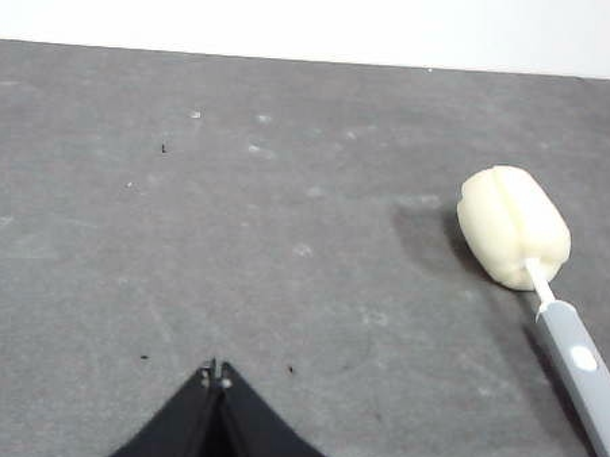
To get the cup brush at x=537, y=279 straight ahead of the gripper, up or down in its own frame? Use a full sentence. In the gripper frame, pointing straight at the cup brush at x=537, y=279 requires the gripper to move down.
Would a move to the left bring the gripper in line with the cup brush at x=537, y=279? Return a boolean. False
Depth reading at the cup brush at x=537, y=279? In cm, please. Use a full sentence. Along the camera's viewing axis, the cup brush at x=537, y=279 is 34.3cm out.
